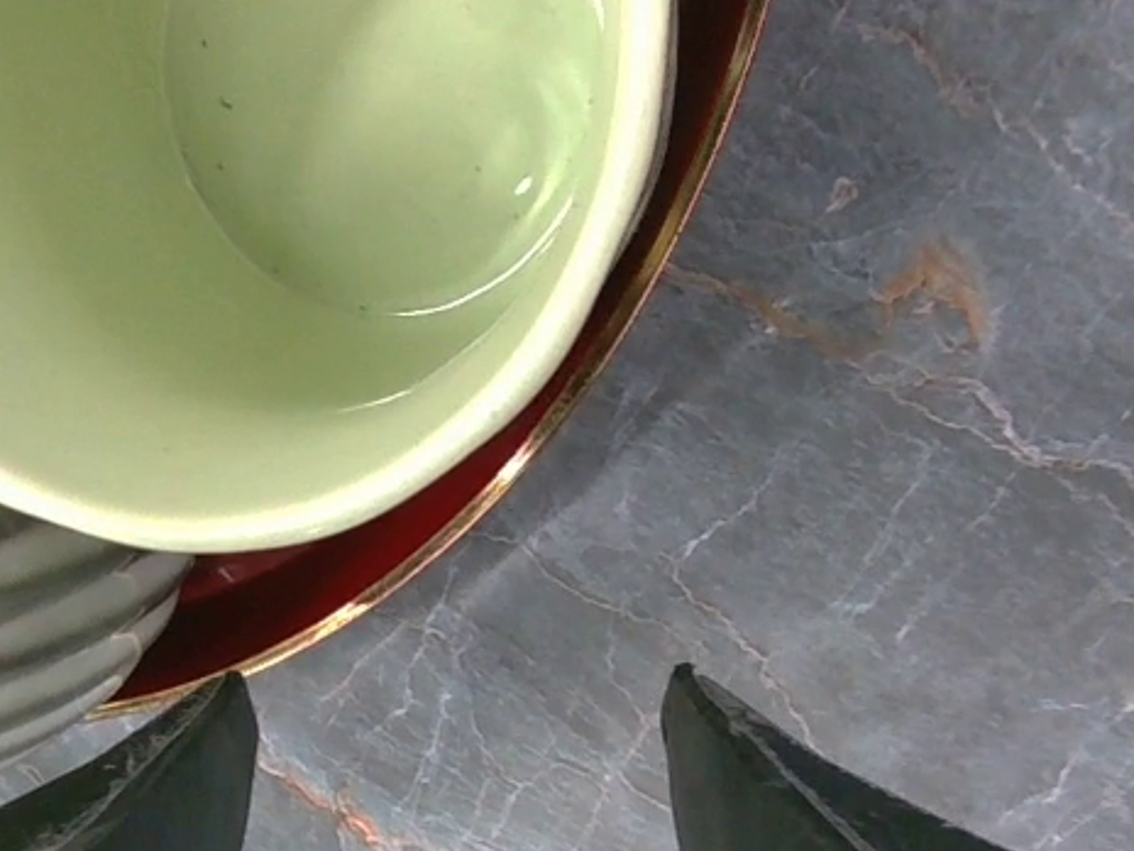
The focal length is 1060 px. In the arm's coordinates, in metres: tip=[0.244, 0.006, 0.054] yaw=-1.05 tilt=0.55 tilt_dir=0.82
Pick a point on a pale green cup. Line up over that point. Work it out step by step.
Pale green cup: at (182, 238)
Going straight down, the gripper lands at: (508, 575)
Offset right in the picture ≈ -0.048 m
Offset up in the picture ≈ 0.060 m
Picture right, in the arm's axes = (cos(yaw), sin(yaw)) = (cos(-1.05), sin(-1.05)) = (0.498, -0.867)
Picture up, in the arm's axes = (-sin(yaw), cos(yaw)) = (0.867, 0.498)
Move = offset right × picture right + offset up × picture up = -0.048 × (0.498, -0.867) + 0.060 × (0.867, 0.498) = (0.028, 0.071) m
New position = tip + move = (0.244, 0.006) + (0.028, 0.071) = (0.272, 0.077) m
Length of the move = √(0.028² + 0.071²) = 0.076 m
Lined up to begin with (within 0.02 m)? 0.076 ≥ 0.02, so no
